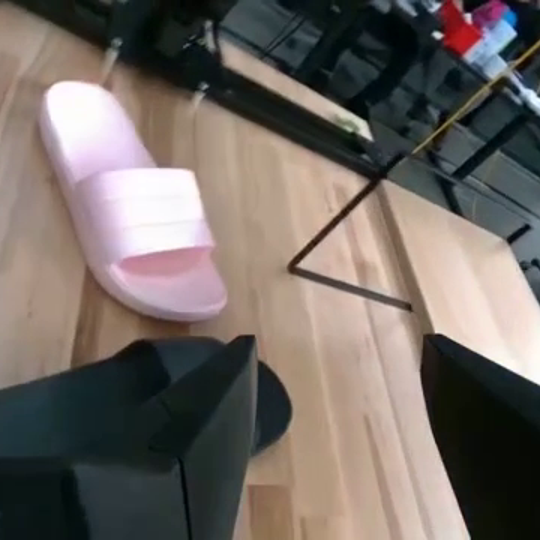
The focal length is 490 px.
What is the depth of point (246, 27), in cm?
285.3
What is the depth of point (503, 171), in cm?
451.9
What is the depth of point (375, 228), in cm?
69.7
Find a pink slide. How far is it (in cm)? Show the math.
Location: (135, 207)
Endpoints: (74, 221), (194, 178)
Apparent span = √((194 - 74)² + (221 - 178)²) = 127 px
Actual span ≈ 10.1 cm
Distance = focal length × actual span / apparent span = 490 × 10.1 / 127 = 39.0 cm
